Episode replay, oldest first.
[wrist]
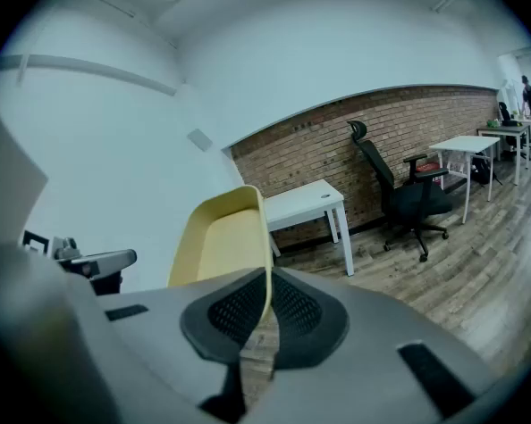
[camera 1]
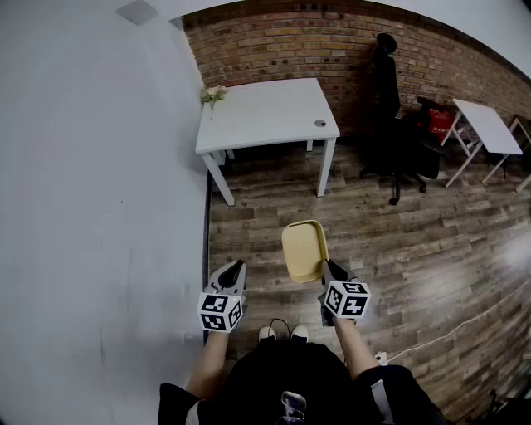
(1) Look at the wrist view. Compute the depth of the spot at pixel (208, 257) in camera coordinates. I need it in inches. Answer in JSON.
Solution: {"answer_in": 7.0}
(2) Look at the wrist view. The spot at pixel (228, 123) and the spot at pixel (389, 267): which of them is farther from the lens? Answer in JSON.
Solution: {"answer": "spot at pixel (228, 123)"}
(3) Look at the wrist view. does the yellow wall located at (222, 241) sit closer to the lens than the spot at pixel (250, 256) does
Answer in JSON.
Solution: {"answer": false}
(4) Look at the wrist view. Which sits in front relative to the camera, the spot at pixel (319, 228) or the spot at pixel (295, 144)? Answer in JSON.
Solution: {"answer": "spot at pixel (295, 144)"}
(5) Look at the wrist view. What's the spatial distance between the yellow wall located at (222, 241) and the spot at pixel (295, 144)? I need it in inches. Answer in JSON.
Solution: {"answer_in": 50.8}
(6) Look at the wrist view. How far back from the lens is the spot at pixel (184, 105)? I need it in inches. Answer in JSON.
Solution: {"answer_in": 40.1}
